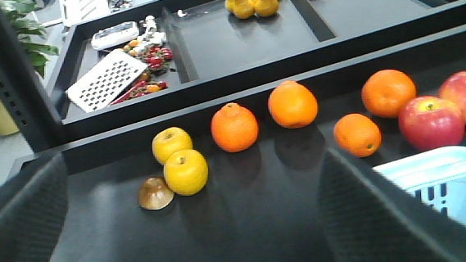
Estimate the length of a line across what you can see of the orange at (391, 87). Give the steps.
Physical size: about 9.3 cm
Edges: (370, 112), (404, 73)
Size in the image = sqrt((404 - 370)^2 + (112 - 73)^2) = 52 px
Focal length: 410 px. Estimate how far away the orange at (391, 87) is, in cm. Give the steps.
Distance = focal length * physical size / size in the image = 410 * 9.3 / 52 = 73.3 cm
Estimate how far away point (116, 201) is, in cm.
78.3
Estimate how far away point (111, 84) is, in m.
1.142
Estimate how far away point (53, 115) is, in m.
0.905
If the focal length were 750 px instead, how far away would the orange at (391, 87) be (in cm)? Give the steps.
Distance = focal length * physical size / size in the image = 750 * 9.3 / 52 = 134.1 cm
